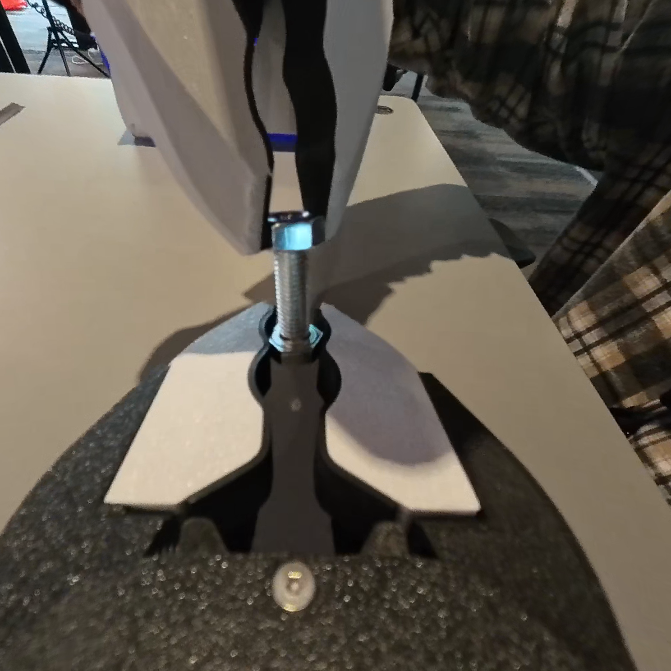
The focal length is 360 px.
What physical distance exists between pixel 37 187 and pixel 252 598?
455mm

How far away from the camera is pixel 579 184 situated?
88.76 inches

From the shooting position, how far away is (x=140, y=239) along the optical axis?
0.305 meters

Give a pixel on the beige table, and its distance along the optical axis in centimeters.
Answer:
[29, 278], 25.8 centimeters

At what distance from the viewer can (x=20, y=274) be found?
259 millimetres

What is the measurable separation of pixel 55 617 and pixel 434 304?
0.284m

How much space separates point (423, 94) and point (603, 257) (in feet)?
11.101

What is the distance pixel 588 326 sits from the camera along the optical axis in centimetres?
30.1

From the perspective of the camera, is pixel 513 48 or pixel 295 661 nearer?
pixel 295 661

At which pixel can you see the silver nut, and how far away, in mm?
[294,343], 111 mm

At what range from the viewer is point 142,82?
0.217 ft

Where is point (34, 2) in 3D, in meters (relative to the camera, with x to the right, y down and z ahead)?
(-3.043, -3.368, 3.359)

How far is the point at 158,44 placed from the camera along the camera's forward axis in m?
0.063

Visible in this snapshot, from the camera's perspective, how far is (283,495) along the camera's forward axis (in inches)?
7.26

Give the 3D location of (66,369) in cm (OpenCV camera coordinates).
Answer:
(-17.1, 2.1, 21.2)

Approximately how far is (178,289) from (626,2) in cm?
34.0

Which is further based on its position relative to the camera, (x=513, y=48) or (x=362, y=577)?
(x=513, y=48)

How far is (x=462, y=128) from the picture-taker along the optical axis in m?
2.690

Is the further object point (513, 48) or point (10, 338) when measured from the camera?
point (513, 48)

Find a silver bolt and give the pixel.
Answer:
(290,291)
